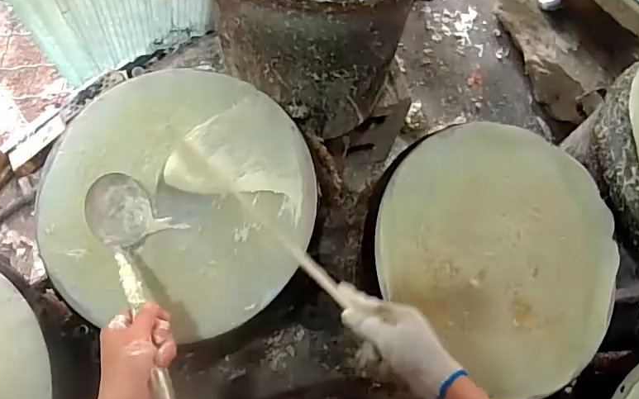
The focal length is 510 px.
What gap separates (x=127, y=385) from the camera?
416 millimetres

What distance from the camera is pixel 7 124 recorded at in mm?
1552

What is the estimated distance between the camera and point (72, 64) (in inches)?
50.88

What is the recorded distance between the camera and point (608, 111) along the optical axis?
804 millimetres

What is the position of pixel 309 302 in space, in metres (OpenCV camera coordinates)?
(-0.018, 0.196, 0.957)

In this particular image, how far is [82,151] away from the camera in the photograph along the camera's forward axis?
657 millimetres

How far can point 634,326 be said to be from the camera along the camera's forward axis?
81.9 centimetres

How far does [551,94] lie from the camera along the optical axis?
1627mm

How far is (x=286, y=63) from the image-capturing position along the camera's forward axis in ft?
2.808

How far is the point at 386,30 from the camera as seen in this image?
850mm
